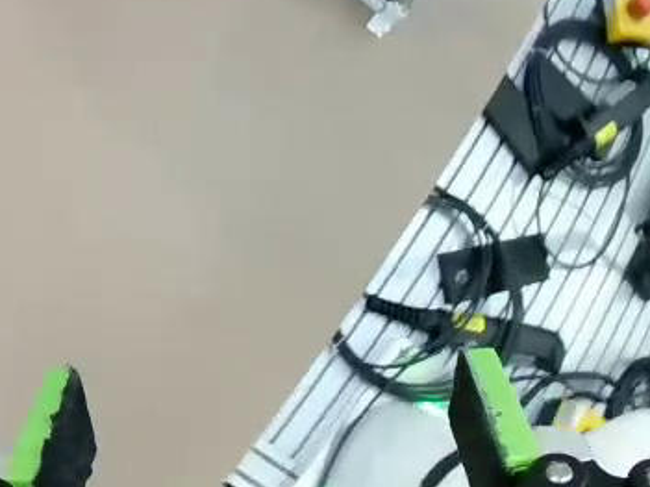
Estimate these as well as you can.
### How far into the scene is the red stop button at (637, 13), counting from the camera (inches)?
31.7 in

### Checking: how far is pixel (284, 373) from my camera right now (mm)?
560 mm

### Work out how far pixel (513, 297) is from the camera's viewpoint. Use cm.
76.3 cm

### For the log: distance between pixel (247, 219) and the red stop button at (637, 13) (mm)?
622 mm

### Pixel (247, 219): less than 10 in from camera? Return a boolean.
False

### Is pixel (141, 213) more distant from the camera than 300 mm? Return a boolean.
True

